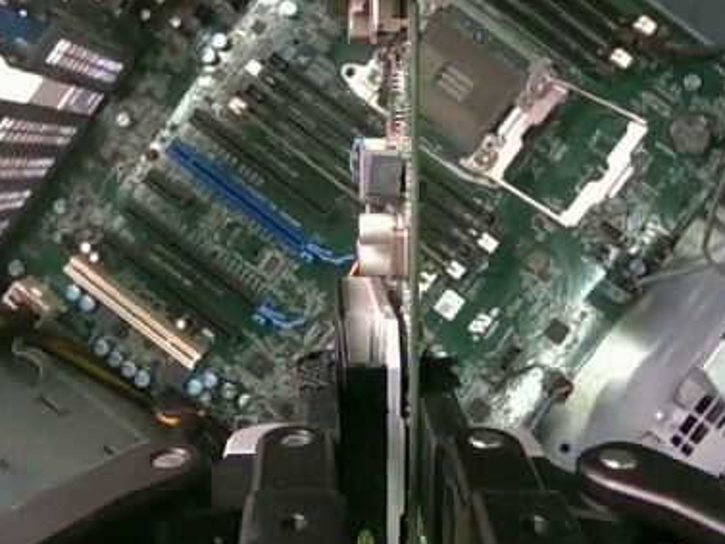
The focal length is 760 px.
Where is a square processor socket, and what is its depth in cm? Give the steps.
Position in the image: (470, 85)
Edge pixels: (429, 121), (483, 46)
Apparent size = √((483 - 429)² + (121 - 46)²) = 92 px
True size ≈ 4.8 cm
Distance from the camera = focal length · true size / apparent size = 760 · 4.8 / 92 = 39.7 cm
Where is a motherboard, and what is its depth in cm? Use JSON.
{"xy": [191, 239], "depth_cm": 40.4}
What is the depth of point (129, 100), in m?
0.41
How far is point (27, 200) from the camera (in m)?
0.40
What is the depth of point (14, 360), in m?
0.36
